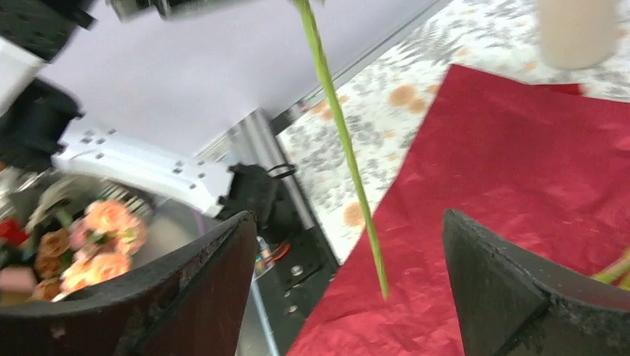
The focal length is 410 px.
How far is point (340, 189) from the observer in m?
0.647

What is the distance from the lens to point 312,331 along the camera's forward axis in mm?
541

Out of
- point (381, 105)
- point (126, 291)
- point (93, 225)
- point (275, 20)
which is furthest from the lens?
point (93, 225)

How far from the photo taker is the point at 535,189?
47.7 cm

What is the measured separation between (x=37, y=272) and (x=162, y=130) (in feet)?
1.268

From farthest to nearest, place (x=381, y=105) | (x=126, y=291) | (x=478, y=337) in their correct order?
1. (x=381, y=105)
2. (x=478, y=337)
3. (x=126, y=291)

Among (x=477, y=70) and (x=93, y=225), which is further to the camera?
(x=93, y=225)

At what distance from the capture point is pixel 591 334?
0.177 feet

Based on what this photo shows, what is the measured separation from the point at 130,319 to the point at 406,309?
0.471 m

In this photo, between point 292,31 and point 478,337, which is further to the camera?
point 292,31

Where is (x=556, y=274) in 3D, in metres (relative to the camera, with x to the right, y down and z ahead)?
(0.051, 0.020, 0.081)

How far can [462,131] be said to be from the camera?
55.8 centimetres

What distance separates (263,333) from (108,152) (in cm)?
31.8

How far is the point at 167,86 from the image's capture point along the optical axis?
2.539 ft

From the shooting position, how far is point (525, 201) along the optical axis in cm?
47.6

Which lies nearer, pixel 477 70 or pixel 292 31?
pixel 477 70

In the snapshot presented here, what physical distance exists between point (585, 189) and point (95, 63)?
75.4 cm

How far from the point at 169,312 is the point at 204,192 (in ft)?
1.518

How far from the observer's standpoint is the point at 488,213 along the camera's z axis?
0.493m

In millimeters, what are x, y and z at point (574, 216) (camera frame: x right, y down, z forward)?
(299, 44, 442)

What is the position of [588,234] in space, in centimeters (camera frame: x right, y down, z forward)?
(30.4, 6.3, 42.6)

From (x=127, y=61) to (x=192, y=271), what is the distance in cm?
72.2

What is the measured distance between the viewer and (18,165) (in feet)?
1.554
